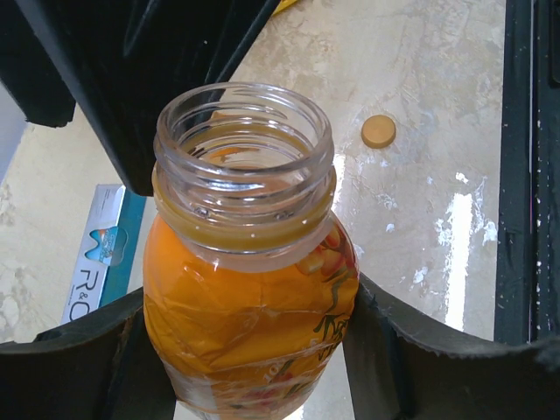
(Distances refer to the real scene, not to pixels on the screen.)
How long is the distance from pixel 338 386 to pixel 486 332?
6.08 inches

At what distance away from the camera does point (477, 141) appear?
0.38m

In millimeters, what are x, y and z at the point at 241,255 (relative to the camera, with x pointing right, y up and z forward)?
(-9, -9, 71)

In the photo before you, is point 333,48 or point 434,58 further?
point 333,48

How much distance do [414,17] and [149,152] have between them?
1.598 feet

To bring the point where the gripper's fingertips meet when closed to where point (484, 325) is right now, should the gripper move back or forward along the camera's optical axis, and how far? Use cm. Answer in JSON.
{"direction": "forward", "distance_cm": 18.1}

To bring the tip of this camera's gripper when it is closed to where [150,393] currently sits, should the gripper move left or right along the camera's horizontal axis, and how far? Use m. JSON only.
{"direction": "left", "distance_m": 0.029}

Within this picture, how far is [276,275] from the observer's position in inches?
3.02

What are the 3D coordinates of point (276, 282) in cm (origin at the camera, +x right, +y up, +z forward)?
(-0.2, -1.6, 7.7)

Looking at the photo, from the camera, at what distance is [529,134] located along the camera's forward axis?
37.2cm

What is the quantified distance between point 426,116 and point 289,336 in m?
0.39

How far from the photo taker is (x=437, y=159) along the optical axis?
1.271 feet

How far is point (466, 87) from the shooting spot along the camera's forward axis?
405mm

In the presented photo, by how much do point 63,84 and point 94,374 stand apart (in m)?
0.11

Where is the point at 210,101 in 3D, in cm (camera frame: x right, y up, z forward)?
(-1.8, 2.7, 8.3)

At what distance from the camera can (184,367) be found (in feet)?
0.28

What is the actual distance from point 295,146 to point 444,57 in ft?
1.40

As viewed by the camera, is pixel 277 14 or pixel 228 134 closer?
pixel 228 134

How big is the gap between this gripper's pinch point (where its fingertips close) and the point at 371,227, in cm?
25.6

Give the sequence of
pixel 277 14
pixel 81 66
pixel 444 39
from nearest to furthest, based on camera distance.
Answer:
pixel 81 66
pixel 444 39
pixel 277 14

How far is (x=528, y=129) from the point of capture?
1.227 ft

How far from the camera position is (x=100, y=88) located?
67mm

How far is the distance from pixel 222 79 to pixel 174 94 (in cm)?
1.3

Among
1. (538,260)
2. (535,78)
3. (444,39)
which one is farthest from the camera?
(444,39)

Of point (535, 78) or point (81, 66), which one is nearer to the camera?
point (81, 66)

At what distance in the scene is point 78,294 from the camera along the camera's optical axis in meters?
0.40

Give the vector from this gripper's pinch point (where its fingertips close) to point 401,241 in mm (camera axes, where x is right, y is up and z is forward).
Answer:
(134, -6, 222)
